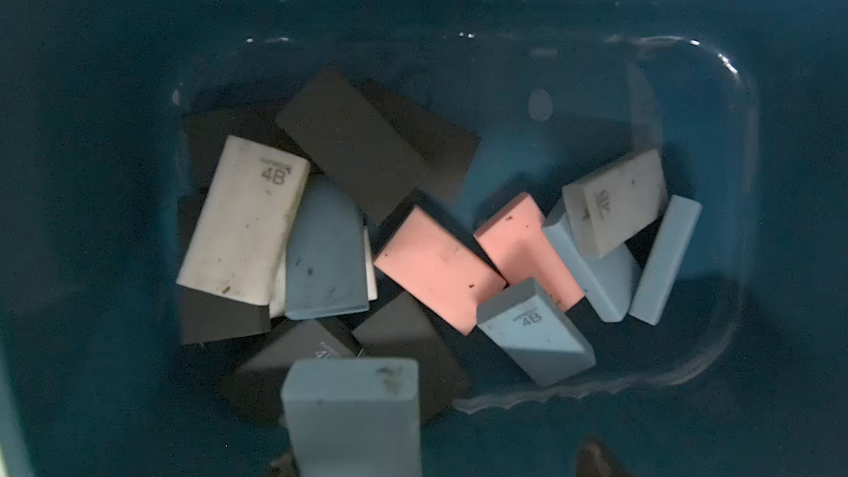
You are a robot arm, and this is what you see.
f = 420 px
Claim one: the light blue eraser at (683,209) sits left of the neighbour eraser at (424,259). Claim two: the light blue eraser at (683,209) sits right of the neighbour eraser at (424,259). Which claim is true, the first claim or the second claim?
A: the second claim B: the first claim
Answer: A
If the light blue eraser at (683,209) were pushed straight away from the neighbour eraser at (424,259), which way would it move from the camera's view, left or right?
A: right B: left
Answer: A
